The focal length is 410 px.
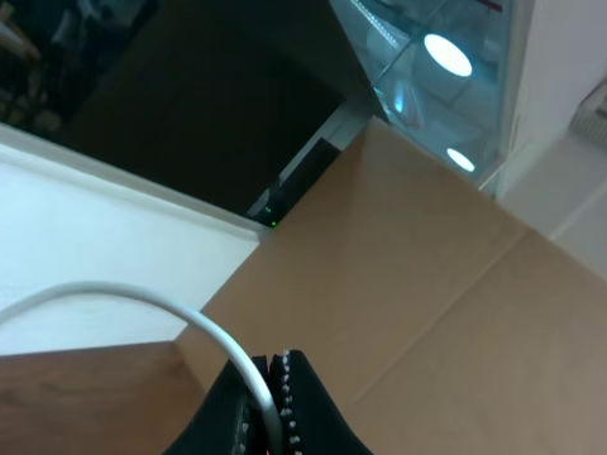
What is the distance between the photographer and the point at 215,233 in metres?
0.868

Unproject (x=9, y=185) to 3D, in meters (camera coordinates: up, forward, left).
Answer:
(0.052, 0.475, 0.363)

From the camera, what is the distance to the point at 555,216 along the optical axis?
3230 millimetres

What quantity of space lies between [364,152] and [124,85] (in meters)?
0.564

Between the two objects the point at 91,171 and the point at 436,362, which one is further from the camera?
the point at 436,362

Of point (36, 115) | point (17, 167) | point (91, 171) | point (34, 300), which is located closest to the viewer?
point (17, 167)

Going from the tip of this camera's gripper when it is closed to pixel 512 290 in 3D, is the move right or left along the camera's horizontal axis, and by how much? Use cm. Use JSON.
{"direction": "right", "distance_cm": 40.8}

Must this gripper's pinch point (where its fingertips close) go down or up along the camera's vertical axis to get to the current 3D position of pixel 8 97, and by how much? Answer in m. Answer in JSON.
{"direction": "up", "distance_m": 0.194}

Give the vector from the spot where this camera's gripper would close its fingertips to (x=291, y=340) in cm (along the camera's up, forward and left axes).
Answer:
(-22.8, 85.9, 2.1)

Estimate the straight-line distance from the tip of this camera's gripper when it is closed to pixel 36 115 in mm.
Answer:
572

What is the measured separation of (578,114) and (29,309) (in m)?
3.511

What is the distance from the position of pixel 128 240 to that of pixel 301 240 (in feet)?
1.384

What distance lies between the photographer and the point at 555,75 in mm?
1901

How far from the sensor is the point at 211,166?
835 millimetres

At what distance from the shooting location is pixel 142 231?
2.305ft

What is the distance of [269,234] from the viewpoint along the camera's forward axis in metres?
1.026

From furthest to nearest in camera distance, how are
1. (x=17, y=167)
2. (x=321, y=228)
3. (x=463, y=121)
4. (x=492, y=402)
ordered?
(x=463, y=121)
(x=321, y=228)
(x=492, y=402)
(x=17, y=167)

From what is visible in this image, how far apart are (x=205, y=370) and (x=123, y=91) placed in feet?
2.348

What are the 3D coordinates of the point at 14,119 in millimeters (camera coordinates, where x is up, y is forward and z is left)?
(140, 495, 372)

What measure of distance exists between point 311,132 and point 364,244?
30.6 centimetres

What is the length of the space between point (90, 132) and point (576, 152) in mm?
3562

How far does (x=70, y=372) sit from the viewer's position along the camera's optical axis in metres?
0.739

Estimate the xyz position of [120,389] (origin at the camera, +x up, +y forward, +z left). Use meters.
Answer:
(-0.330, 0.801, 0.371)

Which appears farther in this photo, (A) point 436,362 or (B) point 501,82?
(B) point 501,82

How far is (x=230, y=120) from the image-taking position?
78.7cm

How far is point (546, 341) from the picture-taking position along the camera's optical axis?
78.6 centimetres

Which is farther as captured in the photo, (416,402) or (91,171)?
(416,402)
